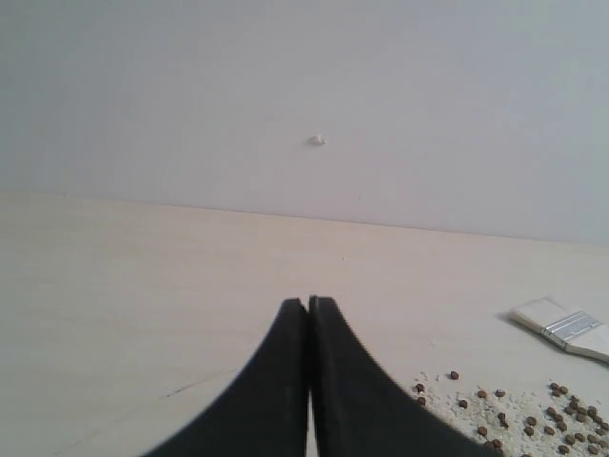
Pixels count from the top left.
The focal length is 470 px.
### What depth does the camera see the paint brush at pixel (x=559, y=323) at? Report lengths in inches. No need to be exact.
The range from the camera to the paint brush at pixel (x=559, y=323) is 21 in.

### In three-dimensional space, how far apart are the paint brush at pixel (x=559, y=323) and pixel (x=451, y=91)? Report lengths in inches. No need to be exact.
Straight-line distance, the paint brush at pixel (x=559, y=323) to pixel (x=451, y=91): 13 in.

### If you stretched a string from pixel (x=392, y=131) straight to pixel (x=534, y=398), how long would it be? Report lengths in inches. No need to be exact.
The real-world distance between pixel (x=392, y=131) and pixel (x=534, y=398) is approximately 15 in.

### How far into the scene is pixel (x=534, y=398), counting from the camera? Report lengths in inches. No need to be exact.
The camera is separated from pixel (x=534, y=398) by 16 in.

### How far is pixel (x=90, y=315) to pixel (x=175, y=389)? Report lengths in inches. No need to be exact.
The direct distance between pixel (x=90, y=315) and pixel (x=175, y=389) works out to 5 in.

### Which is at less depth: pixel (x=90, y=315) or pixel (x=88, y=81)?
Of pixel (x=90, y=315) and pixel (x=88, y=81), the shallower in depth is pixel (x=90, y=315).

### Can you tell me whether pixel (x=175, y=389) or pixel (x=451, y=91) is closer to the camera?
Of pixel (x=451, y=91) and pixel (x=175, y=389), the one nearer the lens is pixel (x=175, y=389).

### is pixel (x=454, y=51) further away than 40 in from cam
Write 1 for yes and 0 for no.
0

